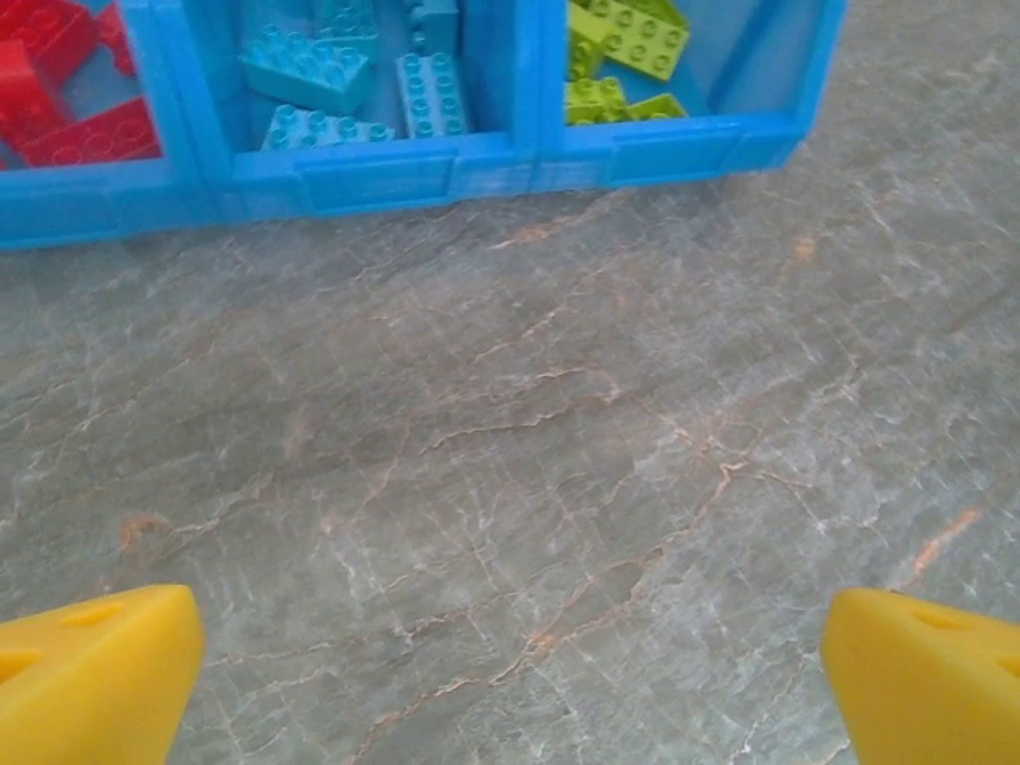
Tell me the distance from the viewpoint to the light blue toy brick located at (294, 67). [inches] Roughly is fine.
In camera coordinates, the light blue toy brick located at (294, 67) has a depth of 14 inches.
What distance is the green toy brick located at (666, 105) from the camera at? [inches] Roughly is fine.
The green toy brick located at (666, 105) sits 14 inches from the camera.
